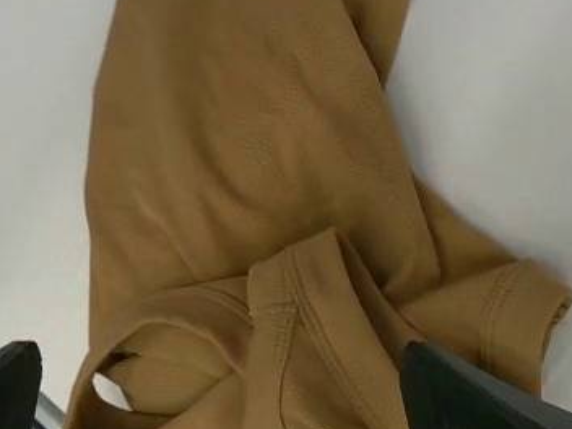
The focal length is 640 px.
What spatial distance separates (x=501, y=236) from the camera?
0.937ft

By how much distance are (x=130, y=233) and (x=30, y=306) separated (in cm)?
10.2

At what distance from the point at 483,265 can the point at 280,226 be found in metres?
0.09

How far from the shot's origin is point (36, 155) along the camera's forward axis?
1.197 feet

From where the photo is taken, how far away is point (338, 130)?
0.28 metres

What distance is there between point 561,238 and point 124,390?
0.21 m

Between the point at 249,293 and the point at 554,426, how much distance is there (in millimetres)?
184

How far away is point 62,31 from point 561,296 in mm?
291

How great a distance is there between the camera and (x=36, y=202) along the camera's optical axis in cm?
36.4

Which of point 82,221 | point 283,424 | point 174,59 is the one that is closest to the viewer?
point 283,424

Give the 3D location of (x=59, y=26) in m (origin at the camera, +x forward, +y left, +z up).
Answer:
(0.362, 0.129, 0.107)

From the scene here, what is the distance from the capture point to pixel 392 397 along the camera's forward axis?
255mm

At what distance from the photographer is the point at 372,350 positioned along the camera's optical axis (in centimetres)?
25.7

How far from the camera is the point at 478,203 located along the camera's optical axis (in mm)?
289

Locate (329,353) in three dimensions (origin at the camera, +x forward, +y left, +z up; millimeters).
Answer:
(256, -17, -56)

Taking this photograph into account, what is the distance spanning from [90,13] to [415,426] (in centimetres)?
30.0

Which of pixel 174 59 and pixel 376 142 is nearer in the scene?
pixel 376 142

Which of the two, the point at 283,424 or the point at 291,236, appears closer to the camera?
the point at 283,424

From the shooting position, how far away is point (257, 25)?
0.981ft

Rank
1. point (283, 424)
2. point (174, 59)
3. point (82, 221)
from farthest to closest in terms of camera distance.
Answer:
point (82, 221)
point (174, 59)
point (283, 424)

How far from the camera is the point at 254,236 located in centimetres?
29.0

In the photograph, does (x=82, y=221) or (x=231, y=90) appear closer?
(x=231, y=90)

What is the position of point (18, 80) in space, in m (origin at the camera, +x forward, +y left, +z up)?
(0.370, 0.158, 0.079)
